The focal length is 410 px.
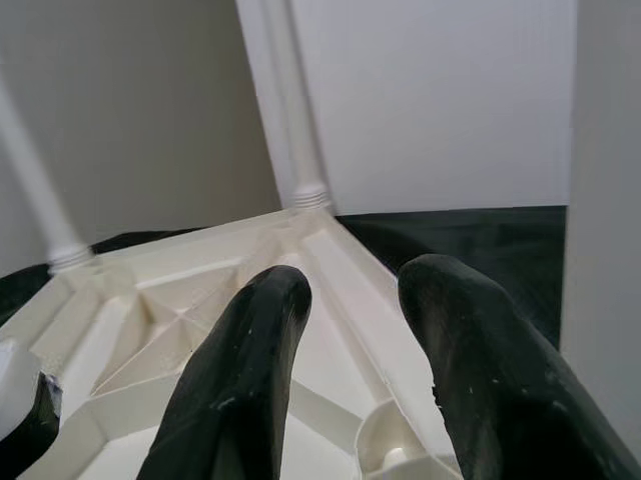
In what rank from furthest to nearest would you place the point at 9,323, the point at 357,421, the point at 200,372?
the point at 9,323 > the point at 357,421 > the point at 200,372

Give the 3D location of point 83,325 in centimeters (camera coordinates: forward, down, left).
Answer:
(40.5, 9.1, 23.9)

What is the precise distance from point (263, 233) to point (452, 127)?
256 millimetres

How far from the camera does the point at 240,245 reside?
50.1cm

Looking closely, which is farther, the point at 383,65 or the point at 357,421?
the point at 383,65

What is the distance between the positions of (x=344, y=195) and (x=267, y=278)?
18.26 inches

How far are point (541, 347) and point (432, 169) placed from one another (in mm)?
445

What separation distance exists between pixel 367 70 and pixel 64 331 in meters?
0.428

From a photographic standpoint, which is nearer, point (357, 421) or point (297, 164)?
point (357, 421)

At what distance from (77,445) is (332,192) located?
392 mm

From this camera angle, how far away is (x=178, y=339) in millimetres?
338

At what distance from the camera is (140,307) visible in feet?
1.394

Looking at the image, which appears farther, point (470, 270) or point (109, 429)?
point (109, 429)

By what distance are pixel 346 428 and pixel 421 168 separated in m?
0.354

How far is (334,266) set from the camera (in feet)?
1.353

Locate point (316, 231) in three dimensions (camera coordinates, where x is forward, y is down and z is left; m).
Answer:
(0.508, -0.004, 0.006)

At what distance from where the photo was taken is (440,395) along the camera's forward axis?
0.079 m

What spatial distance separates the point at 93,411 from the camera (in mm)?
247

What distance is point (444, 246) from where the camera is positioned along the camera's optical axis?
43.8 cm

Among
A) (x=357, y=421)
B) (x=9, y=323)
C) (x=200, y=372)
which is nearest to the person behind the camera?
(x=200, y=372)

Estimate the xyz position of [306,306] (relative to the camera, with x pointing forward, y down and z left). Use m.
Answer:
(0.091, 0.016, 0.003)

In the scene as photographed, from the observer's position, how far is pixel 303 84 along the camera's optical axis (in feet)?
1.629

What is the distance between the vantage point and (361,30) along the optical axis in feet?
1.539
